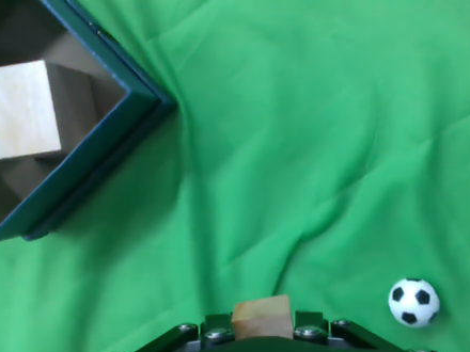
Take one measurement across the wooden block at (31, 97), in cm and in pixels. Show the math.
Physical size ~ 6.0 cm
Edge pixels: (26, 63), (41, 154)
Size in pixels = sqrt((41 - 26)**2 + (154 - 63)**2) = 92 px
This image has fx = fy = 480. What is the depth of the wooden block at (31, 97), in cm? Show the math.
Depth = focal length * physical size / size in pixels = 480 * 6.0 / 92 = 31.3 cm
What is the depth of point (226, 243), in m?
0.379
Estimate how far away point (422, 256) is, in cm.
36.4
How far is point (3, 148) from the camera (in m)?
0.325
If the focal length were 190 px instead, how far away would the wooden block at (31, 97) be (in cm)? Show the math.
Depth = focal length * physical size / size in pixels = 190 * 6.0 / 92 = 12.4 cm
